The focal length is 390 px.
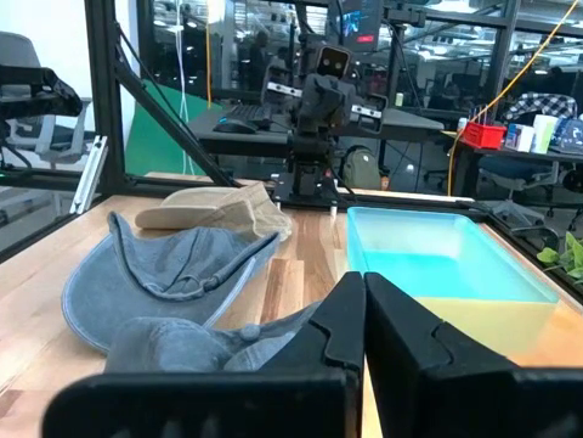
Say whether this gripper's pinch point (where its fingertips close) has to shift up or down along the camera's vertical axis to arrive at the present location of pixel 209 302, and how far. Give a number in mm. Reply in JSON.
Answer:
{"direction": "down", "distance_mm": 64}

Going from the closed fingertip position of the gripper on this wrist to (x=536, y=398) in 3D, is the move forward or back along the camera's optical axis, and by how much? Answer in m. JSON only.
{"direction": "back", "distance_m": 0.074}

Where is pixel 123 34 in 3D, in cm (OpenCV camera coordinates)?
(-28.3, -31.1, 69.3)

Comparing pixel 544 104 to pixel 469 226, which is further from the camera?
pixel 544 104

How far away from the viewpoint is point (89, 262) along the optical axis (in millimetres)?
398

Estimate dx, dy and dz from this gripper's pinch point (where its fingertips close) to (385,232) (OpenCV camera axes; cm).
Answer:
(12.1, 0.2, 47.2)

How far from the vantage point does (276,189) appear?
0.768 meters

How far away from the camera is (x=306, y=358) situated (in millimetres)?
61

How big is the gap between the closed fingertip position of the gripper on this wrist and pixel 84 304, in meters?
0.334

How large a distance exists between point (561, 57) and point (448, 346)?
356.3cm

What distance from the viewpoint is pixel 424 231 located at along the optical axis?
57.7 cm

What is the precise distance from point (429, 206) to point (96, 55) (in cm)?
65.0

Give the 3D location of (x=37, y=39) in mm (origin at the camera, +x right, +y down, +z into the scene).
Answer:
(-1532, -1084, 2522)

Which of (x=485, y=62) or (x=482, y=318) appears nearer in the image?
(x=482, y=318)

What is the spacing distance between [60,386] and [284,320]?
17.8 cm

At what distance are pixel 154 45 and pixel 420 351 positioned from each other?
3.873 m

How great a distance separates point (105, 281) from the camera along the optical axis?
39.6 cm

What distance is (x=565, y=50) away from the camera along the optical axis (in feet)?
8.986

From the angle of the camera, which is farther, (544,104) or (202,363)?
(544,104)

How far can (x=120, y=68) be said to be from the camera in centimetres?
68.2

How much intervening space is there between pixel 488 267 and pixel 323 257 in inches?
8.54

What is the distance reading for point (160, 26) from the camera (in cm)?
339.9

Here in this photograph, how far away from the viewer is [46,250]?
532 mm

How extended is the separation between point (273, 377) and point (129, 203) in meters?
0.737

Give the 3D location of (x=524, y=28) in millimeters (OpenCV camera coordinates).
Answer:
(1691, -1385, 2713)

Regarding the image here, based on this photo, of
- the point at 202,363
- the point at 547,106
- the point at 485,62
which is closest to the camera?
the point at 202,363

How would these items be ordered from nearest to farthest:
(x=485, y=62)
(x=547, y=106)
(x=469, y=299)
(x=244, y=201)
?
1. (x=469, y=299)
2. (x=244, y=201)
3. (x=547, y=106)
4. (x=485, y=62)
